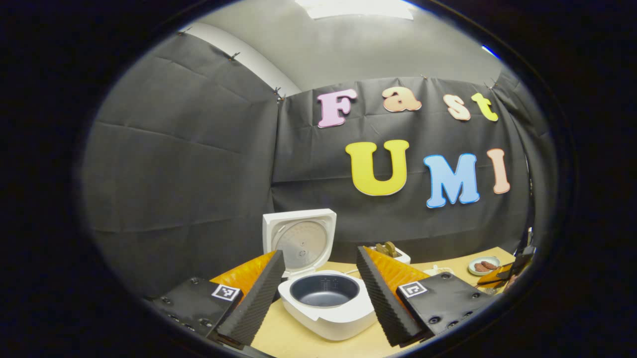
pixel (279,79) camera depth	245.9 cm
nearest to cam (pixel (347,175)|pixel (408,184))	pixel (408,184)
pixel (375,263) distance from lens	10.9 cm
est. distance pixel (259,245) to pixel (358,174)	75.4 cm
pixel (247,98) depth	88.8 cm
